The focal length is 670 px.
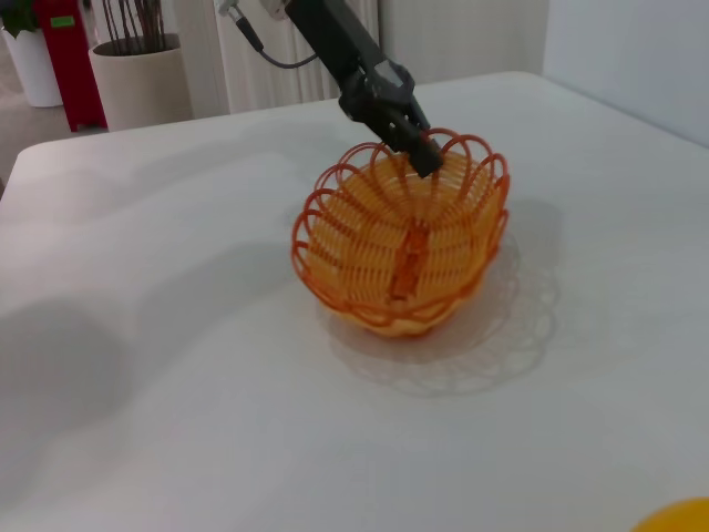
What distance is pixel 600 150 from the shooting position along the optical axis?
0.61m

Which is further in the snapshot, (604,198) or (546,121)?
(546,121)

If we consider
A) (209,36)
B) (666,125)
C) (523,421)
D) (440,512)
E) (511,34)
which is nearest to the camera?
(440,512)

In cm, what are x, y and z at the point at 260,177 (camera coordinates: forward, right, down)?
(60.2, -9.0, -8.0)

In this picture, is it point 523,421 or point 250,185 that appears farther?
point 250,185

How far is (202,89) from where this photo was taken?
1.88 m

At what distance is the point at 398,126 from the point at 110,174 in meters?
0.33

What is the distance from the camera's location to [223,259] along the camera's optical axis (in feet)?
1.56

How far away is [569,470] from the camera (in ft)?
0.96

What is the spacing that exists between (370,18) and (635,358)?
1703 mm

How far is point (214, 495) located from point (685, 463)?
20.3cm

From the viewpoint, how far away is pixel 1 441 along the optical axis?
1.082ft

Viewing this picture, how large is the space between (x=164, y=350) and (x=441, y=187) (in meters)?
0.21

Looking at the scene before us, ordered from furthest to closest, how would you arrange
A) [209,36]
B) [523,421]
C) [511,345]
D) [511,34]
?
[209,36], [511,34], [511,345], [523,421]

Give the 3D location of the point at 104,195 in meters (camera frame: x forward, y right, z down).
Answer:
(0.586, -0.223, -0.062)

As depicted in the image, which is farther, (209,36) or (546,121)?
(209,36)

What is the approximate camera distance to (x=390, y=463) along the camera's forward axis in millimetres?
302

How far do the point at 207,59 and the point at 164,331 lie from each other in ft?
5.15

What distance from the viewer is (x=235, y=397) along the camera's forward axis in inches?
13.68

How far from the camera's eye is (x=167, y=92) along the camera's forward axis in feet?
6.39

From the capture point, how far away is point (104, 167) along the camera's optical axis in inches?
25.42

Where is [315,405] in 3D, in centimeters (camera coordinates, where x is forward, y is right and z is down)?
(33.9, -2.3, 6.9)

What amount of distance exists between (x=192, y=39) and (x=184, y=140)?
1.24 metres
